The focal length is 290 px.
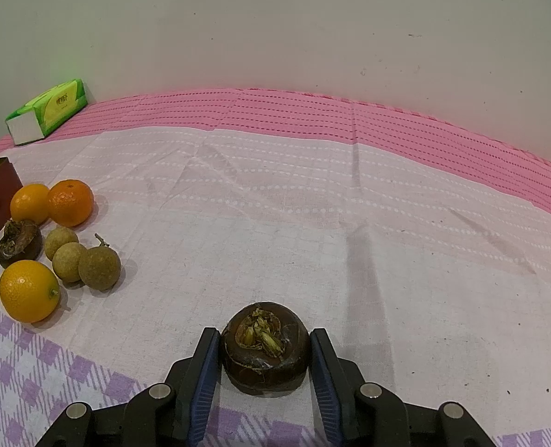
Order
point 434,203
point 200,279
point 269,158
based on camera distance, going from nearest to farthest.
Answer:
point 200,279, point 434,203, point 269,158

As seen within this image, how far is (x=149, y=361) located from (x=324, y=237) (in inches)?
4.83

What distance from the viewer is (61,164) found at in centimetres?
25.8

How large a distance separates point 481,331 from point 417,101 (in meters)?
0.349

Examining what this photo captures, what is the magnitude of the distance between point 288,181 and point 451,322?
0.499 ft

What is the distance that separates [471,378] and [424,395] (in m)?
0.032

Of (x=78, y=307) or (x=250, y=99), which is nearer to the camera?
(x=78, y=307)

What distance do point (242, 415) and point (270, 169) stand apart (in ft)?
0.605

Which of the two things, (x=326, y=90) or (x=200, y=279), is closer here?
(x=200, y=279)

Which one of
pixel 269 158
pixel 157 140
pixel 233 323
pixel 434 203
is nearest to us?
pixel 233 323

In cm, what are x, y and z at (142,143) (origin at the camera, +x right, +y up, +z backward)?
(-14.0, 9.0, -27.5)

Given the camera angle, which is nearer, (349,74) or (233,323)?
(233,323)

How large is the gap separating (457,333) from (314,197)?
0.133 metres

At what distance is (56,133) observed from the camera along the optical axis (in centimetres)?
34.3

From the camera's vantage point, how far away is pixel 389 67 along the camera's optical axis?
1.113 feet

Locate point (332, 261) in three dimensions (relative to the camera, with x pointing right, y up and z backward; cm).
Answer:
(3.3, -2.2, -16.2)

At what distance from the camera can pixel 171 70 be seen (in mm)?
387

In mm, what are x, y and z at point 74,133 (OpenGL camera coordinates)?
(-288, 145, -330)

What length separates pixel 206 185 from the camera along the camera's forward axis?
215mm

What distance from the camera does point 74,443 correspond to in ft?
0.135

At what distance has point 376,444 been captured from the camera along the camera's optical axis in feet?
0.161

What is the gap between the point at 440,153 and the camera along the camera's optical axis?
0.292 meters

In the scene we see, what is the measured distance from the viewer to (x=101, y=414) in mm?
58
